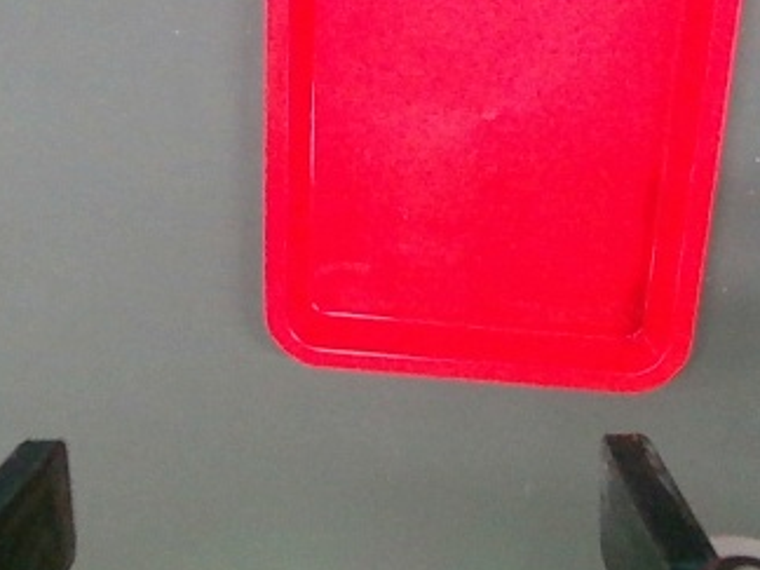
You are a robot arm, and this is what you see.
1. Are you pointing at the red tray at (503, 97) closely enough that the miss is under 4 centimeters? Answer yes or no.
no
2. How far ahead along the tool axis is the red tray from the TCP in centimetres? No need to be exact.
40
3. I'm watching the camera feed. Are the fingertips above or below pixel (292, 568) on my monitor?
above
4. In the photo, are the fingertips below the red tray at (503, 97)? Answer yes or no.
yes
